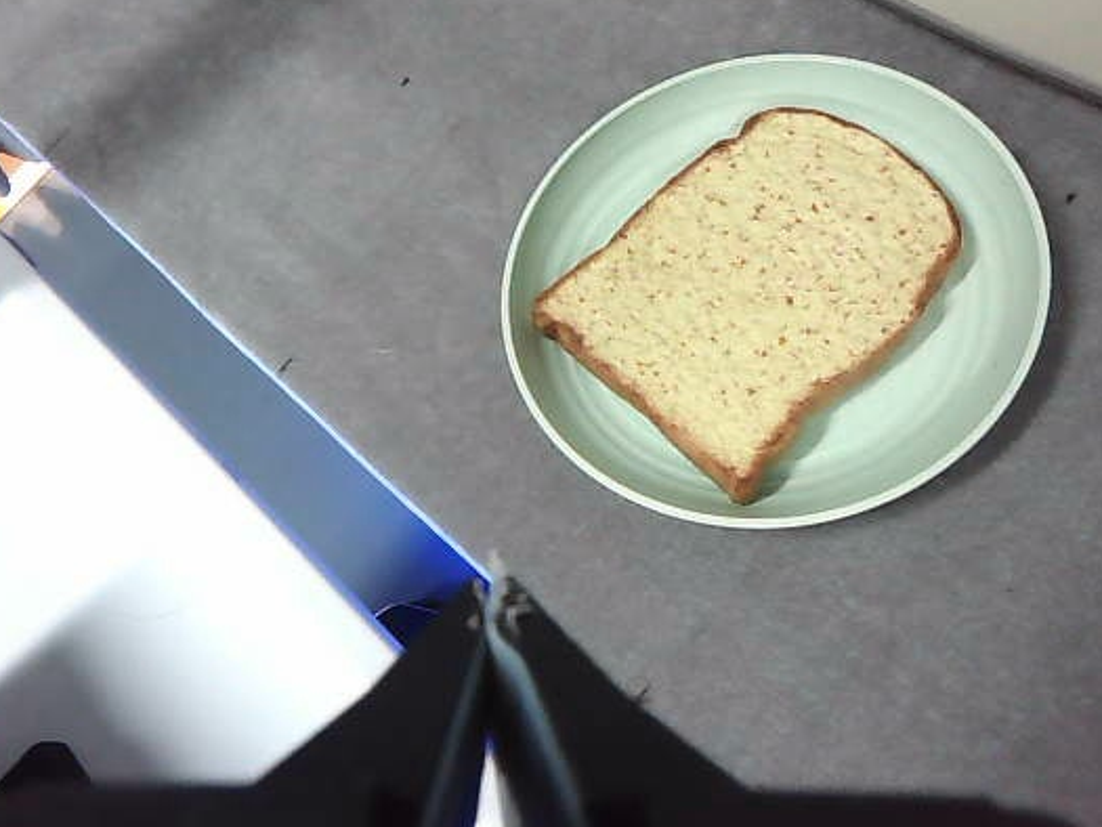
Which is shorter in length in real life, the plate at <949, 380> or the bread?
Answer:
bread
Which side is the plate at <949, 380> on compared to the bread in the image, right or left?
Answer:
right
